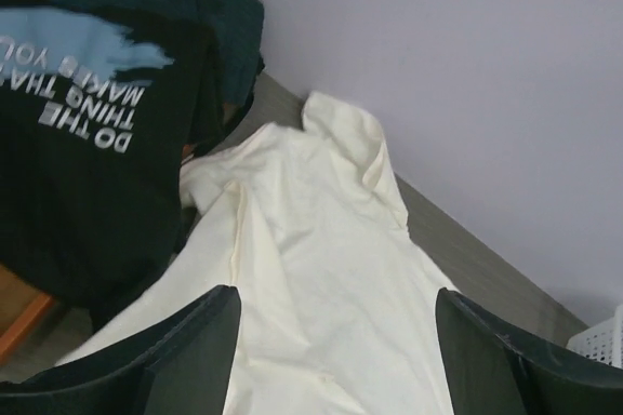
Pretend the robot grabs the black t-shirt at 109,89 and brings it to the navy cloth at 229,9. Does the gripper carry it left or right in the frame? right
Which way does the black t-shirt at 109,89 have to go in the picture to reach the navy cloth at 229,9? Up or down? up
